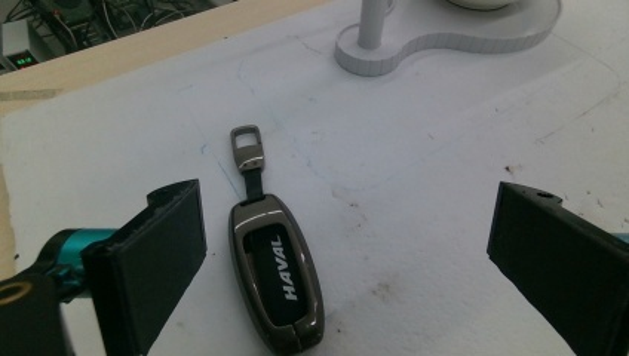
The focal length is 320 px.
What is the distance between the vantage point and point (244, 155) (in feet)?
0.717

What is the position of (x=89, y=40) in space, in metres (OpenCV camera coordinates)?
(-0.838, -0.511, 1.194)

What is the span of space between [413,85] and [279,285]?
0.197 meters

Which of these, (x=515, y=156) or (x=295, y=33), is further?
(x=295, y=33)

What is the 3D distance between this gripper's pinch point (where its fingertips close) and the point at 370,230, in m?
0.090

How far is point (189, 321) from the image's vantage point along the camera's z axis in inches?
6.52

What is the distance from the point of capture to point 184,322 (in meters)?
0.165

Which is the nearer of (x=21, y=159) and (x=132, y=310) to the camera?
(x=132, y=310)

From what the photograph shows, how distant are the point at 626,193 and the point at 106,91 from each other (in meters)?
0.392

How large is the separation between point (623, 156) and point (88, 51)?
478mm

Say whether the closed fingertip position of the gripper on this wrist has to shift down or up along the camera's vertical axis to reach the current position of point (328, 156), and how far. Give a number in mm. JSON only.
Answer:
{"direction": "up", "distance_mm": 21}

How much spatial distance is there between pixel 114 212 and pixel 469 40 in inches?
12.45

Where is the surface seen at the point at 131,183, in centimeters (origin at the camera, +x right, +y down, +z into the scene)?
(-12.1, 0.4, 21.3)

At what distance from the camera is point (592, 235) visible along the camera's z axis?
6.6cm

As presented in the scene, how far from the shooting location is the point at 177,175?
218mm

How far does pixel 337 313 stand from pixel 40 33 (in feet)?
5.304

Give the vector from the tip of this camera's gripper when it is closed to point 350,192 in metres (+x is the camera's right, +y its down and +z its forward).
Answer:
(0.014, 0.003, 0.098)

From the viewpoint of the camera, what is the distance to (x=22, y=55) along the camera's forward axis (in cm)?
111.4

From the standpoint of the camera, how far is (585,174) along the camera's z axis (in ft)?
0.723

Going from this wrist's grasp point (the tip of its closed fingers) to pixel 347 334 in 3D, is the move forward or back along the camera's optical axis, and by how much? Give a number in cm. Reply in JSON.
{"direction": "forward", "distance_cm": 5.1}

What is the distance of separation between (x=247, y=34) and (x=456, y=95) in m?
0.200

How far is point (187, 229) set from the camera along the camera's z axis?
0.282 feet

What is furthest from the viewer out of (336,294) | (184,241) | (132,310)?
(336,294)

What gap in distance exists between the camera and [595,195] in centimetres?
21.1

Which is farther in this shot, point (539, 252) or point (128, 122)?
point (128, 122)

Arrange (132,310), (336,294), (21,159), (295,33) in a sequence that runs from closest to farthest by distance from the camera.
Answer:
(132,310) → (336,294) → (21,159) → (295,33)

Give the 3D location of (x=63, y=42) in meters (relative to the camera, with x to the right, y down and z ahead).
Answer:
(-0.913, -0.493, 1.163)
